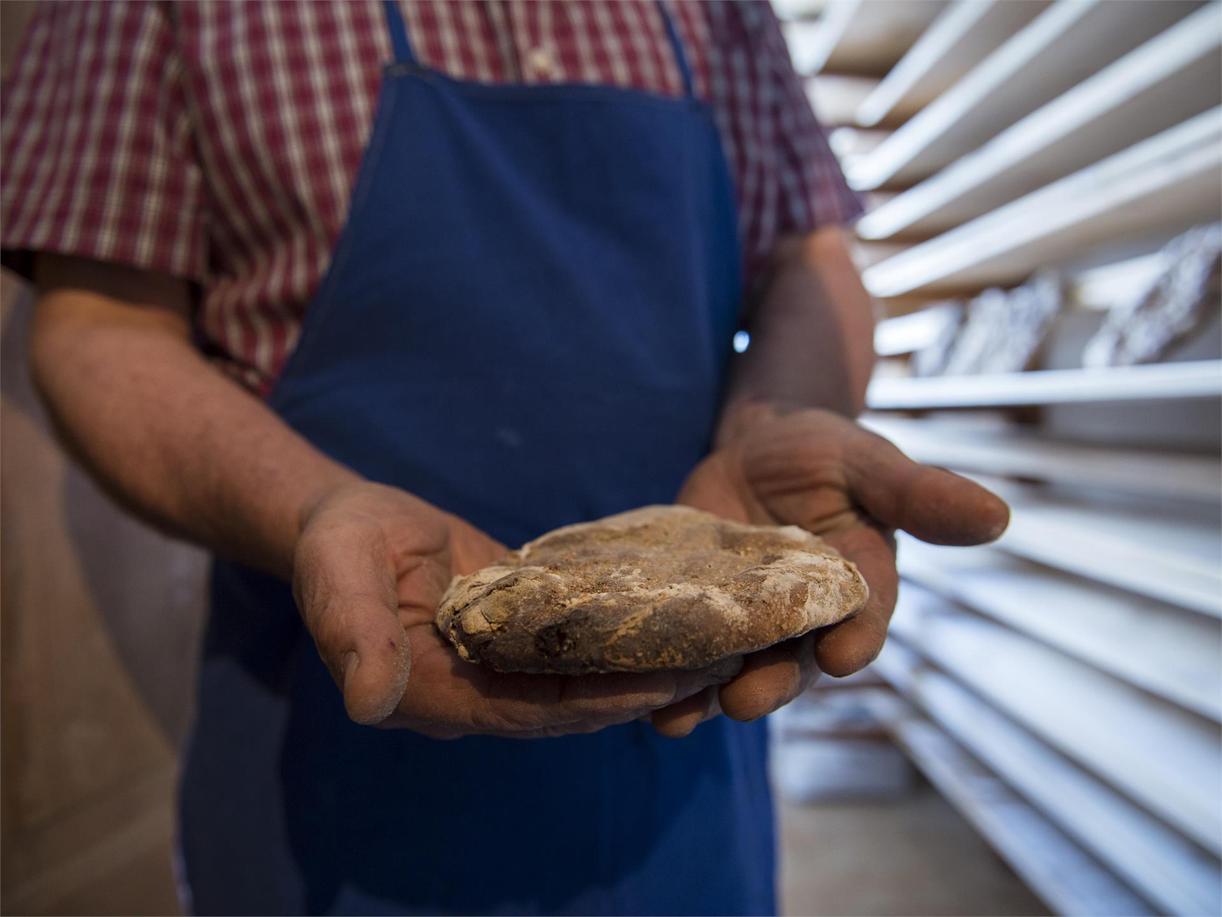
Who's farther from the camera here, pixel (539, 519) or the flat round bread?
Measured from the camera, the farther of pixel (539, 519) and the flat round bread is pixel (539, 519).
What's the distance to pixel (130, 454) from the camera position?
Pixel (130, 454) lies at roughly 48.8 centimetres from the camera.
How far is pixel (142, 5) from where the picture was taken?
The camera is separated from pixel (142, 5) by 48.6 centimetres.
What is the depth value of pixel (588, 754)?
Pixel (588, 754) is at a depth of 50.0 centimetres.
